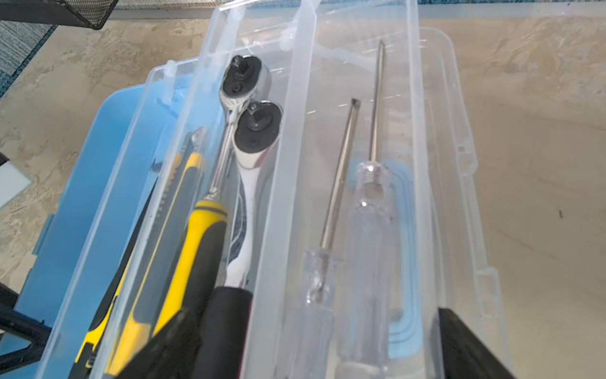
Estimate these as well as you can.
What is the depth value of the spot at pixel column 482, row 99 in cm? Leave out the unit. Answer: 24.9
Which is nearest the camera out of the spot at pixel column 148, row 69 and the spot at pixel column 461, row 323? Answer: spot at pixel column 461, row 323
Which has the lower depth value, the spot at pixel column 24, row 136 or the spot at pixel column 535, row 83? Answer: spot at pixel column 535, row 83
